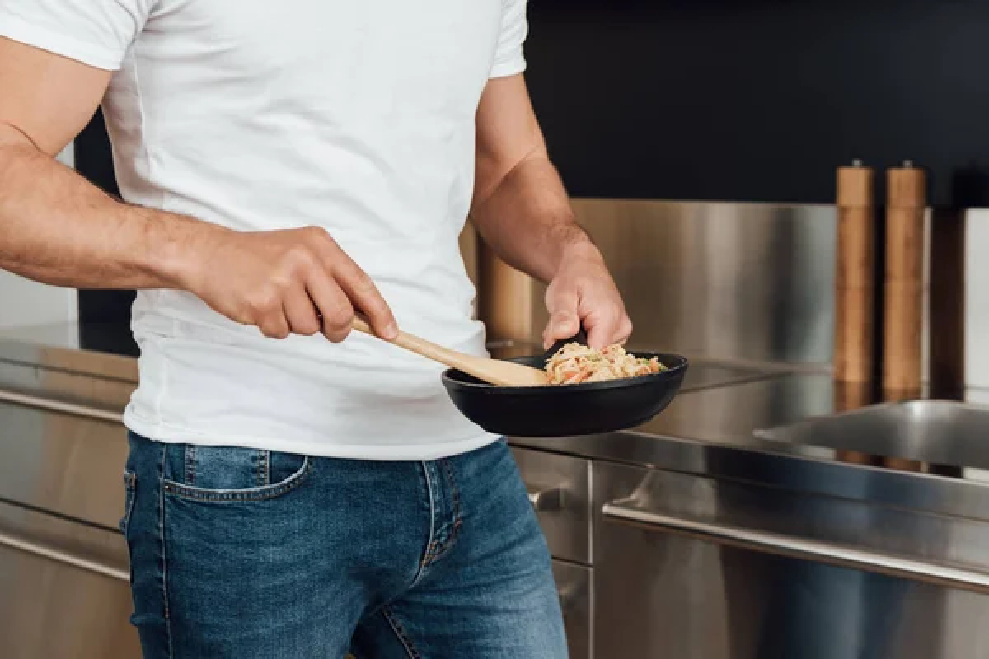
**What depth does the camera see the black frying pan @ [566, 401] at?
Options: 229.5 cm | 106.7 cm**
229.5 cm

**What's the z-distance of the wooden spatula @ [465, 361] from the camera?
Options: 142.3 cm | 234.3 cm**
234.3 cm

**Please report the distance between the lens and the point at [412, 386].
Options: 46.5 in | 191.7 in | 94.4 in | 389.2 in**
94.4 in

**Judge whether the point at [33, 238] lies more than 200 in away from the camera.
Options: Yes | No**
No

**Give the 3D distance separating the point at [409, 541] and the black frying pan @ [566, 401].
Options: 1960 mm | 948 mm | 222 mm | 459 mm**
222 mm

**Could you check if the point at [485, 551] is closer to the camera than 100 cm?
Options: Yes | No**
No

